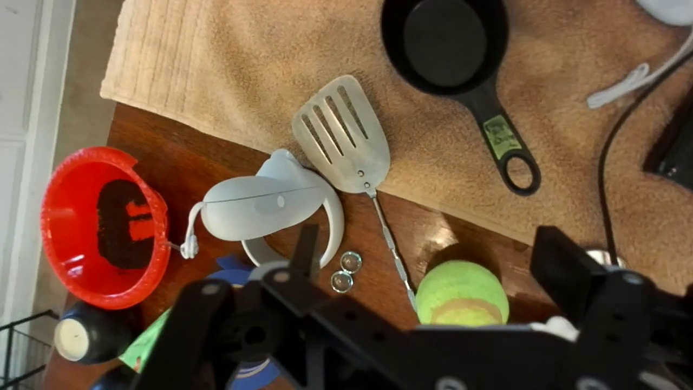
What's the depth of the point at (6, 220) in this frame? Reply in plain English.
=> The distance between the lens and the point at (6, 220) is 1363 mm.
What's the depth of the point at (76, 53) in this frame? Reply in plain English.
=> The distance between the lens and the point at (76, 53) is 1426 mm.
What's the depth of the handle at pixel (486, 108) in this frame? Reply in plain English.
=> The distance between the lens and the handle at pixel (486, 108) is 265 mm.
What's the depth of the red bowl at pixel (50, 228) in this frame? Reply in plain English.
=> The distance between the lens and the red bowl at pixel (50, 228) is 381 mm.
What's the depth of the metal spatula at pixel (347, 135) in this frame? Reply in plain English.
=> The distance between the lens and the metal spatula at pixel (347, 135) is 315 mm.
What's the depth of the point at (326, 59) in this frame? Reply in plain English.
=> The distance between the lens and the point at (326, 59) is 330 mm.
